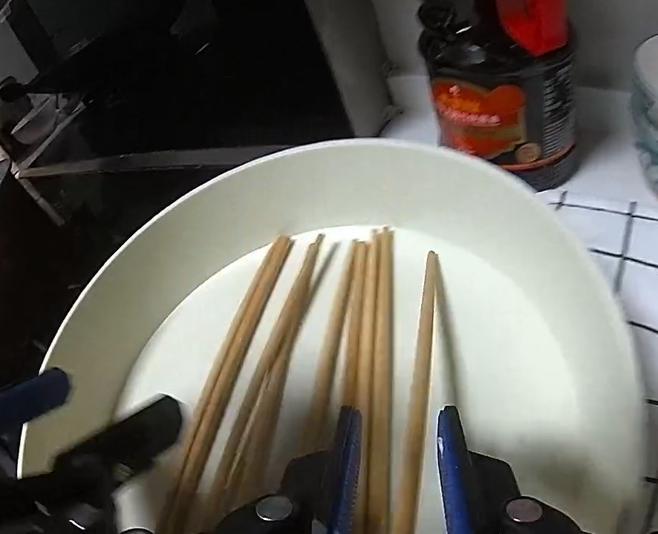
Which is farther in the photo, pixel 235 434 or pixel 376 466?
pixel 235 434

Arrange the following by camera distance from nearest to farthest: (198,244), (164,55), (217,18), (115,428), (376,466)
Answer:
(115,428) < (376,466) < (198,244) < (217,18) < (164,55)

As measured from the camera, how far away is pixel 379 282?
0.805ft

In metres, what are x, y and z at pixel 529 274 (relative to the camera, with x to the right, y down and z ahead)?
(0.092, 0.002, 0.198)

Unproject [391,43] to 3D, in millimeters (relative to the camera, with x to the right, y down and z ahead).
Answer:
(48, -199, 368)

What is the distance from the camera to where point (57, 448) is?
0.213m

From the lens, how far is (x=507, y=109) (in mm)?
240

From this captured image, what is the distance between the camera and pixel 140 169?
0.542m

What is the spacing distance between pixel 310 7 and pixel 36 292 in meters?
0.281

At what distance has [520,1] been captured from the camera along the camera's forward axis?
0.198 meters

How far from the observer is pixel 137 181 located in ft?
1.716

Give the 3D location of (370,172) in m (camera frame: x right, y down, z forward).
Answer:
(0.022, -0.053, 0.249)

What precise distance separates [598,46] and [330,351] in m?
0.290

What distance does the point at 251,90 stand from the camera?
374mm

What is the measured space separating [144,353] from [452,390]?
0.647 feet

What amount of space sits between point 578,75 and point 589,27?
0.145 feet

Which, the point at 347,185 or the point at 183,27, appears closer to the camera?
the point at 347,185

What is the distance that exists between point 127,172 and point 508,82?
1.603ft

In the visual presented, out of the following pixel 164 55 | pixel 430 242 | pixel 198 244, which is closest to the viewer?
pixel 430 242

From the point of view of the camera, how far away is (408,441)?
18.8 cm

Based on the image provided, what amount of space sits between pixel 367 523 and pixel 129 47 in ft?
1.518

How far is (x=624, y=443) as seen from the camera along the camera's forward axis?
109mm

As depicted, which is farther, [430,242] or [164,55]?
[164,55]
